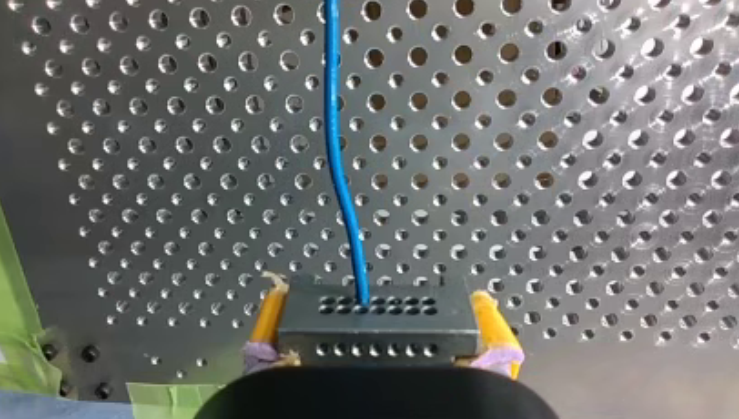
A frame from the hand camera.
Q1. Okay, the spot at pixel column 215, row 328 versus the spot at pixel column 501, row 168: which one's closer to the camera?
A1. The spot at pixel column 501, row 168 is in front.

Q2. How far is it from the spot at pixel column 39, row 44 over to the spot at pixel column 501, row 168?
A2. It comes to 23 cm.

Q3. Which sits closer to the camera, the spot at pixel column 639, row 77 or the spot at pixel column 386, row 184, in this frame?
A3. The spot at pixel column 639, row 77 is closer to the camera.

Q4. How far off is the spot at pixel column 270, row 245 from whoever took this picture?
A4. 29 cm.

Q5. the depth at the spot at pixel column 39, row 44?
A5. It's 26 cm away.

